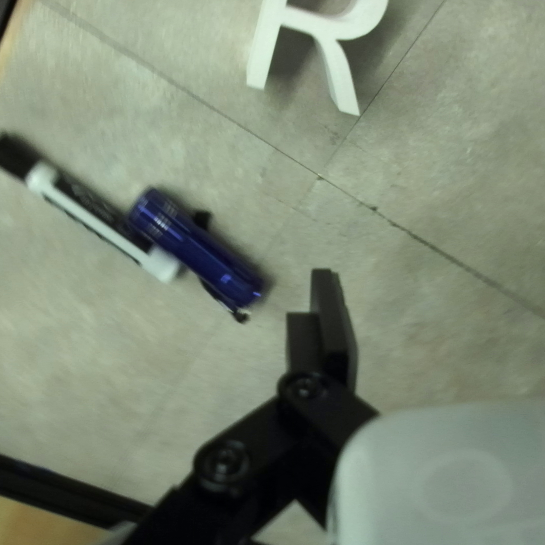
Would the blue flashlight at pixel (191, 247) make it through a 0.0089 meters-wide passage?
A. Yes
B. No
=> B
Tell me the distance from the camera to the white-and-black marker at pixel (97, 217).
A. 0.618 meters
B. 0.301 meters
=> B
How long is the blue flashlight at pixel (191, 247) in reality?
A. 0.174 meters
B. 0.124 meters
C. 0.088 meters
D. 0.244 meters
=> C
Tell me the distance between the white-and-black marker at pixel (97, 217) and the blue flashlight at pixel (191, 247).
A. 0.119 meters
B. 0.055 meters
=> B
